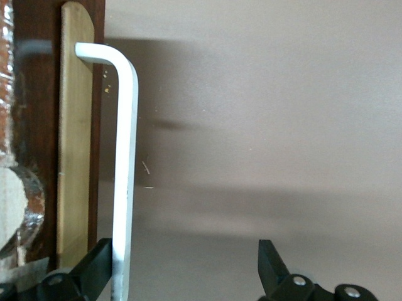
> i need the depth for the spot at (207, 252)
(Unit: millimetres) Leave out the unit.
290
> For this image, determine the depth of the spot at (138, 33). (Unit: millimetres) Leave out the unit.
270
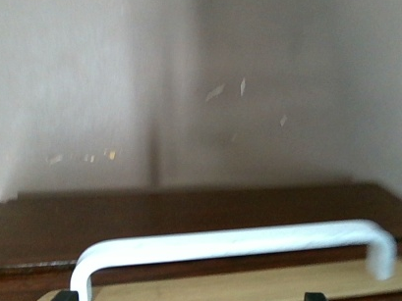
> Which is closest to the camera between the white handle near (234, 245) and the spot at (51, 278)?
white handle near (234, 245)
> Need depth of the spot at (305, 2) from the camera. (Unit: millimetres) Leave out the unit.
306
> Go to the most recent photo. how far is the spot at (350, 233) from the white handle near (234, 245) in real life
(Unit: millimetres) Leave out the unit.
62
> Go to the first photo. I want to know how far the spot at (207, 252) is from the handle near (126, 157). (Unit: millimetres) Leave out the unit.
200
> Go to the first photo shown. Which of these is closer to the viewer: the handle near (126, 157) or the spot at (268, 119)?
handle near (126, 157)
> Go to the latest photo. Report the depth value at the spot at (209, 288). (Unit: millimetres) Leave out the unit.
197
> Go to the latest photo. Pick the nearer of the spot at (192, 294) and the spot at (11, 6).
spot at (192, 294)
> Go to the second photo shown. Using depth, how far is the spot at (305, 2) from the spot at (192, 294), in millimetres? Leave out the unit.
241
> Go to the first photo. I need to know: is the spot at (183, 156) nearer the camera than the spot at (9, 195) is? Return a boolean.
false
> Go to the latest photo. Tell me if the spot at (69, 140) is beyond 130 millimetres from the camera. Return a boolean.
true
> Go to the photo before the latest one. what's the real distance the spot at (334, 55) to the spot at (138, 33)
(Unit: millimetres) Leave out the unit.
217
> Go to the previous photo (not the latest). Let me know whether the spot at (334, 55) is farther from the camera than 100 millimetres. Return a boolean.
true
